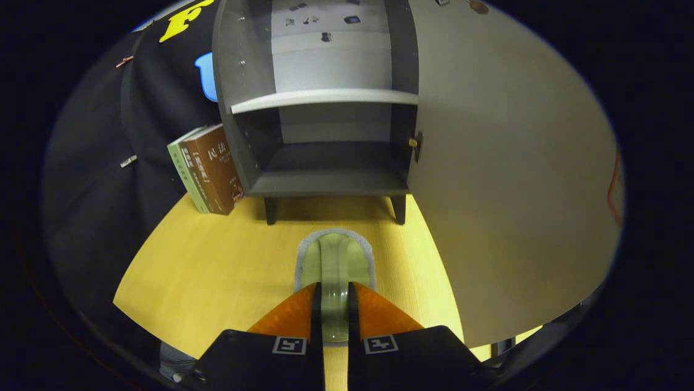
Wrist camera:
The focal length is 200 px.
Which is closer to where the photo was taken from, the cabinet near (317, 96) or the wooden table near (214, 268)? Answer in a sentence.
Answer: Of the cabinet near (317, 96) and the wooden table near (214, 268), nearest the camera position is the cabinet.
What distance is the spot at (302, 222) from the camera at? Tell me briefly.
Answer: The spot at (302, 222) is at a depth of 48.3 centimeters.
How far away from the viewer does the spot at (263, 264) sit? Answer in a sentence.
Answer: Along the camera's viewing axis, the spot at (263, 264) is 38.2 centimeters out.
Estimate the camera's range to the spot at (403, 193). Use a full sentence.
Answer: The camera's distance to the spot at (403, 193) comes out to 40.4 centimeters.
Is the spot at (300, 346) nearer the camera than the spot at (271, 134) is? (Y/N)
Answer: Y
